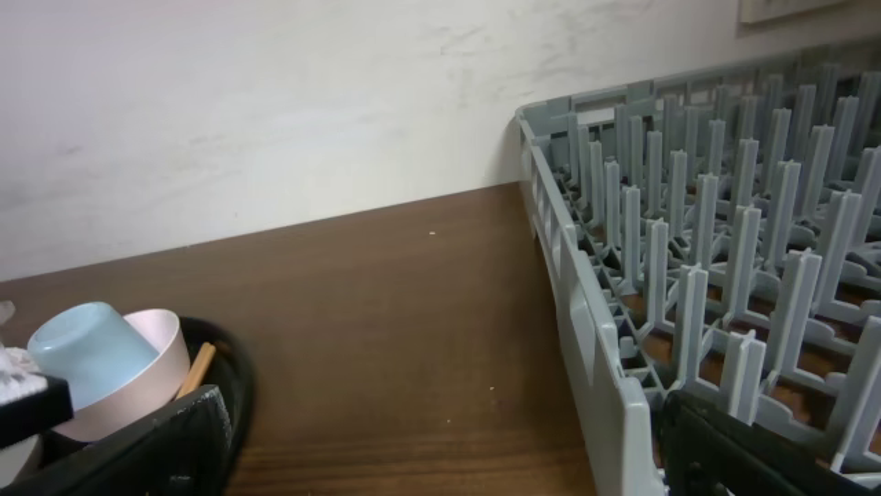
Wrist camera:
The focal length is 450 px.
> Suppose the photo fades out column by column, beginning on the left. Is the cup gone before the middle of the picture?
Yes.
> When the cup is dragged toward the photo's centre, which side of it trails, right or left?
Left.
